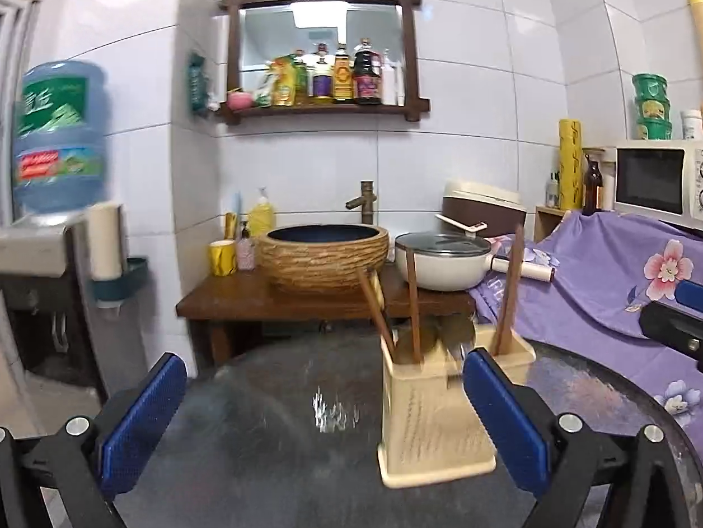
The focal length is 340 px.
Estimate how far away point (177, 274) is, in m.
0.90
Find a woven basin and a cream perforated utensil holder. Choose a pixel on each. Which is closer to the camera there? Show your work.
Woven basin: pixel (319, 257), depth ≈ 85.2 cm
Cream perforated utensil holder: pixel (437, 439), depth ≈ 29.0 cm
Comparison: 29.0 < 85.2
Answer: cream perforated utensil holder
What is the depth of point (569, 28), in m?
0.98
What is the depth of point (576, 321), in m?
0.70
